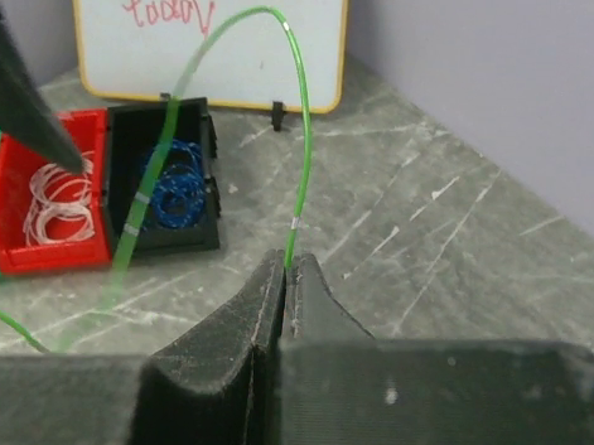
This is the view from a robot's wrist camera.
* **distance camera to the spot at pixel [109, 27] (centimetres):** 70.1
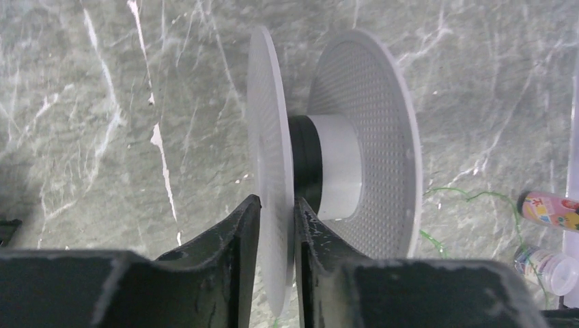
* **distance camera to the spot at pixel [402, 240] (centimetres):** 15.5
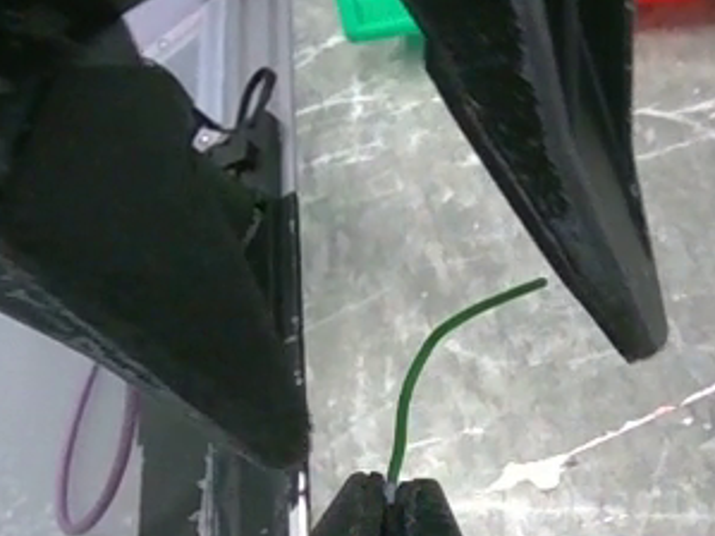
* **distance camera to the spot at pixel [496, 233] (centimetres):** 52.8
